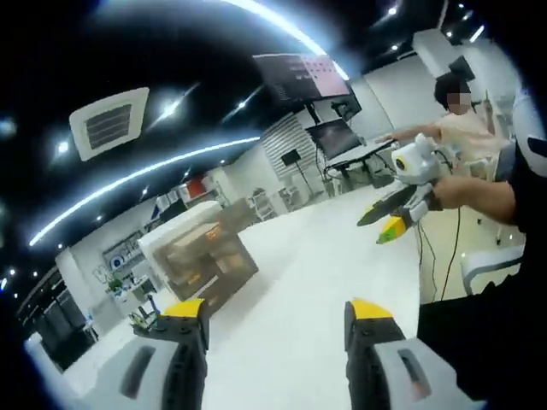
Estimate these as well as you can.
* **depth at pixel (x=203, y=284):** 0.37 metres
* **pixel (x=174, y=149)–the white desk at (x=317, y=256) distance:** 4.00 metres
* **larger camera distance the white desk at (x=317, y=256) or pixel (x=174, y=149):** pixel (x=174, y=149)
* **pixel (x=418, y=274) z distance from camera:** 0.19 metres
* **pixel (x=135, y=231) depth value:** 3.79 metres
